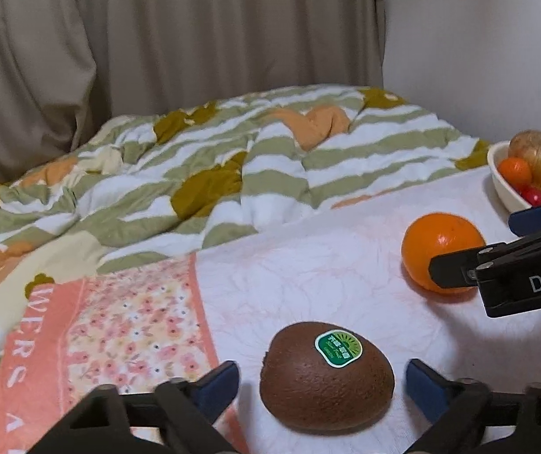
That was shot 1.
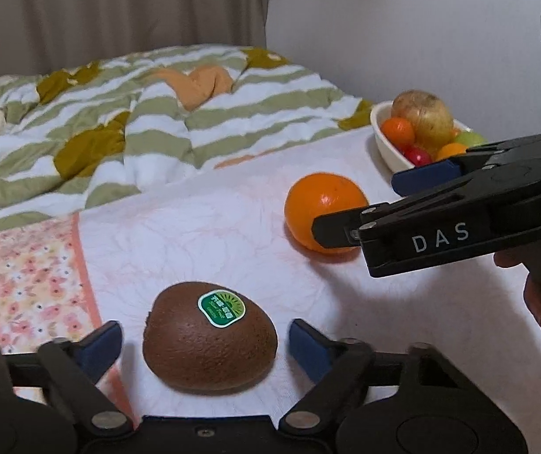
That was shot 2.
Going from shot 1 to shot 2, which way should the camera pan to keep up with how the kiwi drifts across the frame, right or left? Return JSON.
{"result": "left"}
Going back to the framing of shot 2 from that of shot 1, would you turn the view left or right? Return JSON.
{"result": "right"}
